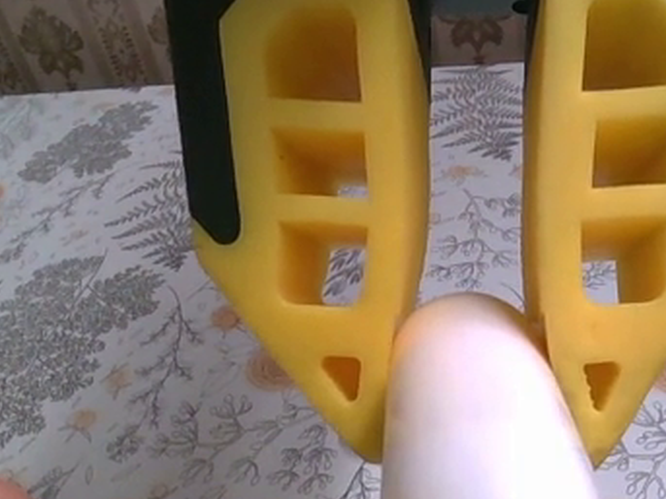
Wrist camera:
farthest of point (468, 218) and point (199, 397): Point (468, 218).
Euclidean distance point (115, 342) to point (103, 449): 8.0 centimetres.
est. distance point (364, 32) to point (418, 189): 2.1 centimetres.
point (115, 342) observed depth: 44.7 centimetres.
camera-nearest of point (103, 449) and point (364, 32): Point (364, 32).
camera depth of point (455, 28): 69.0 centimetres.
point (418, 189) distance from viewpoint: 9.6 centimetres.
